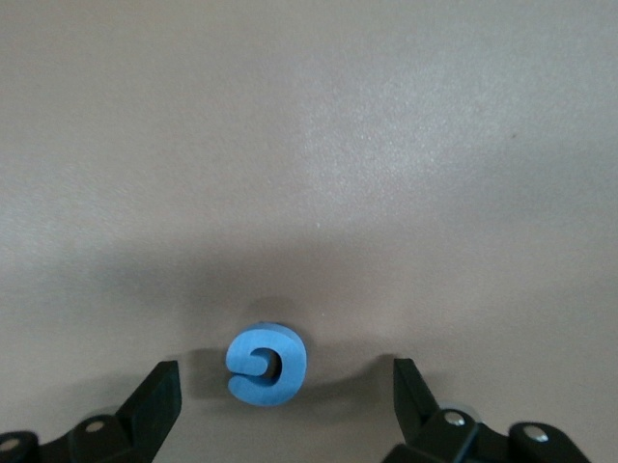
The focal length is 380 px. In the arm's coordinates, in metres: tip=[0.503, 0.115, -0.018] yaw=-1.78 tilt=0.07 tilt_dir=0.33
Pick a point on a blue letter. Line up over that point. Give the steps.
Blue letter: pixel (266, 364)
Where the gripper would land: (286, 368)
Error right in the picture ≈ -0.006 m
Error up in the picture ≈ 0.009 m
Picture right, in the arm's axes = (cos(yaw), sin(yaw)) = (cos(-1.78), sin(-1.78)) = (-0.208, -0.978)
Picture up, in the arm's axes = (-sin(yaw), cos(yaw)) = (0.978, -0.208)
Move = error right × picture right + error up × picture up = -0.006 × (-0.208, -0.978) + 0.009 × (0.978, -0.208) = (0.010, 0.004) m
Target = tip + move = (0.503, 0.115) + (0.010, 0.004) = (0.513, 0.119) m
Length of the move = √(0.010² + 0.004²) = 0.011 m
Lined up before the move (within 0.02 m)? 0.011 < 0.02, so yes
